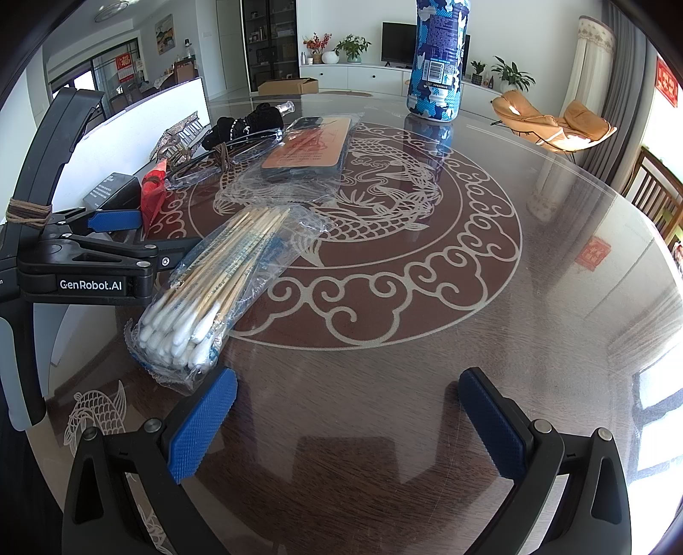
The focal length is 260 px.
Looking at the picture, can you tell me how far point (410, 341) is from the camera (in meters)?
0.127

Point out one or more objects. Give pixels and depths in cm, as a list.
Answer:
- table (427,299): 14.1 cm
- swab bag (214,295): 11.7 cm

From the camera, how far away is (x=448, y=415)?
0.343 feet

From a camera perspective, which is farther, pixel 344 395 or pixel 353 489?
pixel 344 395

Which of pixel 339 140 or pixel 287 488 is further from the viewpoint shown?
pixel 339 140

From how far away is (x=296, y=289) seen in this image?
0.146m

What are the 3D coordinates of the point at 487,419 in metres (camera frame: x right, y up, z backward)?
(0.052, -0.046, -0.078)

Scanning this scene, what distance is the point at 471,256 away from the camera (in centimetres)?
16.2

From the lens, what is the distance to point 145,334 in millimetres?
98

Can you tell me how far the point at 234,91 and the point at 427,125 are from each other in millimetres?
4566

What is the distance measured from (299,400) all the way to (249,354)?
35 mm

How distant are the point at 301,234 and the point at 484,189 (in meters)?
0.184

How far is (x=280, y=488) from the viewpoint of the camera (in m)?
0.086

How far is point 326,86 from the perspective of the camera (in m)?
2.245

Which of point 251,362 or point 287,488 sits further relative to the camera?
point 251,362

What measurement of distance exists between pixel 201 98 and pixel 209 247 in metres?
0.415

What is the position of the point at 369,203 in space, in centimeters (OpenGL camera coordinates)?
(1.9, 6.9, -19.3)

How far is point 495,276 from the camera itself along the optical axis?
0.498ft
